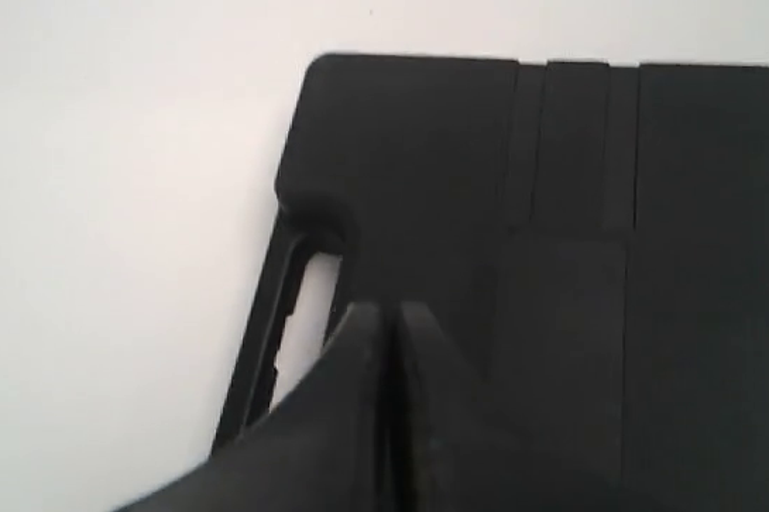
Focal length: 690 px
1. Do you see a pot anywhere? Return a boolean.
false
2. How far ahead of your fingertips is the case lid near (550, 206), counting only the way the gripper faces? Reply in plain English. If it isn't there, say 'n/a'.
Roughly 157 mm.
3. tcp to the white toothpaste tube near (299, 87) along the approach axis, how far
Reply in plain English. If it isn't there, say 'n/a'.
n/a
